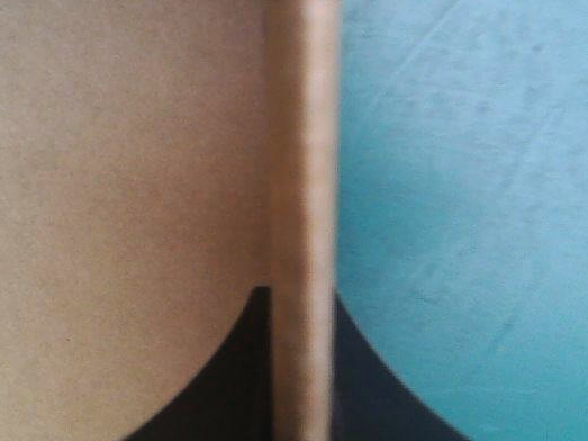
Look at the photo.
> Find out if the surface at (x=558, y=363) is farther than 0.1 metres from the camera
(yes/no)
Yes
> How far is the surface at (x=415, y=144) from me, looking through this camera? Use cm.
Somewhere near 16.0 centimetres.
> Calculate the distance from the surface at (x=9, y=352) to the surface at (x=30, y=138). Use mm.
Somewhere around 75 millimetres.
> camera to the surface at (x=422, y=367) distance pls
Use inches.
Depth: 7.1 inches.
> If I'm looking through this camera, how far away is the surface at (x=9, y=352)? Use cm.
Somewhere near 19.2 centimetres.
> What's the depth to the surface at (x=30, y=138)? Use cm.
I'd say 16.9 centimetres.
